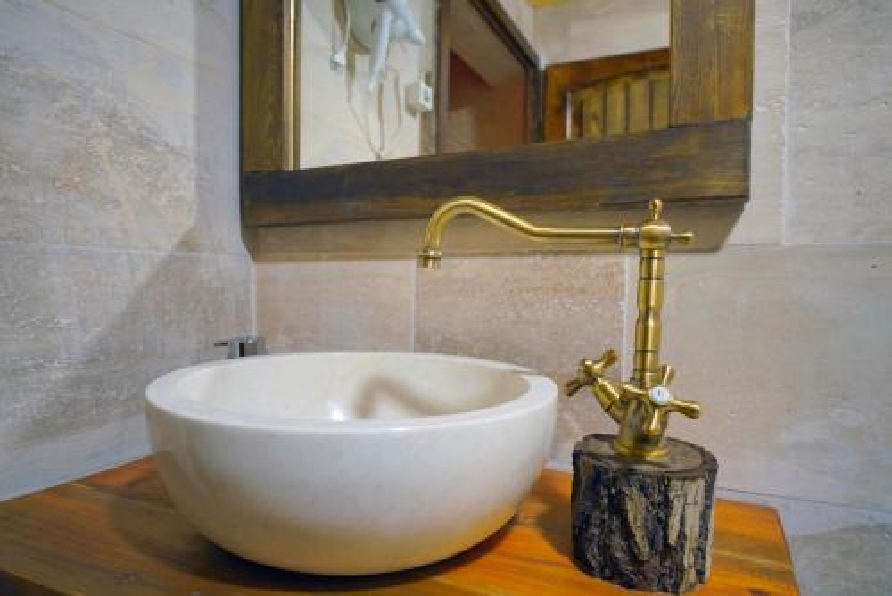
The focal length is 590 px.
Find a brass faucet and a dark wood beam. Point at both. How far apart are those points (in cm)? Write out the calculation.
Brass faucet: pixel (646, 375), depth ≈ 63.3 cm
Dark wood beam: pixel (514, 177), depth ≈ 85.9 cm
Difference across the image ≈ 28.5 cm
Depth difference = 85.9 - 63.3 = 22.6 cm
Total distance = sqrt(difference across the image^2 + depth difference^2) = sqrt(28.5^2 + 22.6^2) = 36.4 cm
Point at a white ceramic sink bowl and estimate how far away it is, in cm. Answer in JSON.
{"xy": [350, 455], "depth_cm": 49.0}
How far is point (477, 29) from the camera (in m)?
0.95
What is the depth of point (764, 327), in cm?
76.6
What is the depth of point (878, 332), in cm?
72.0
